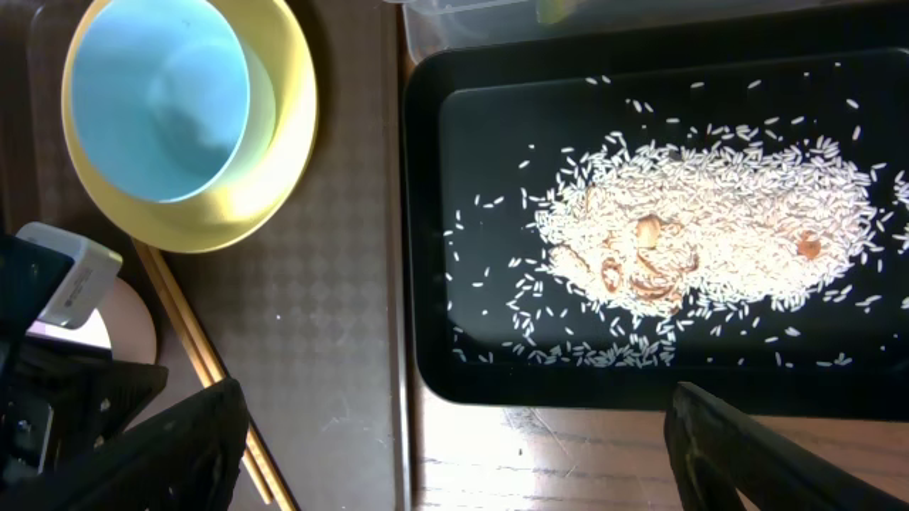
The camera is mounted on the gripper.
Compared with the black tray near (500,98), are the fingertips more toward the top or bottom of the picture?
The fingertips are nearer the bottom of the picture than the black tray near (500,98).
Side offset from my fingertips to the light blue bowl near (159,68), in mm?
Roughly 195 mm left.
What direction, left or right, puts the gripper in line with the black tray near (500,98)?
It's right for the black tray near (500,98).
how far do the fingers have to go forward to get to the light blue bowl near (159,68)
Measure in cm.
Close to 25.4 cm.
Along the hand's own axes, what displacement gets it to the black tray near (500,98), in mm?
Shift 28 mm right, 42 mm up and 211 mm forward.
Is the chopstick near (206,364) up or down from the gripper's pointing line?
In gripper coordinates, pointing straight at the chopstick near (206,364) requires the gripper to move down.
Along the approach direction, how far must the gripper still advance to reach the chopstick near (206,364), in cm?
Estimated 18.8 cm.
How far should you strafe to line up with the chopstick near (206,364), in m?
From here, 0.173 m left.
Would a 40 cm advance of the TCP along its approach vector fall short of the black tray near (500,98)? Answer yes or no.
No.
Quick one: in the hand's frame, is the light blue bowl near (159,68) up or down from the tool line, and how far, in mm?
Move the gripper 57 mm up.
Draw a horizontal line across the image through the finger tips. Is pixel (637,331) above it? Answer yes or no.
Yes.
